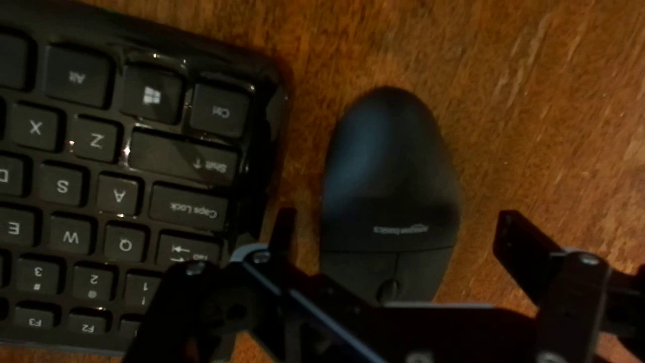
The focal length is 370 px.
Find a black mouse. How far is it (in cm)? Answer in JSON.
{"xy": [390, 183], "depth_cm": 14.1}
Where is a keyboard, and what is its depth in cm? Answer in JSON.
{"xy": [144, 106], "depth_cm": 12.9}
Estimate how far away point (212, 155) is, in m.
0.137
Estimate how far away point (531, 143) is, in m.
0.175
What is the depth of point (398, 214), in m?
0.142
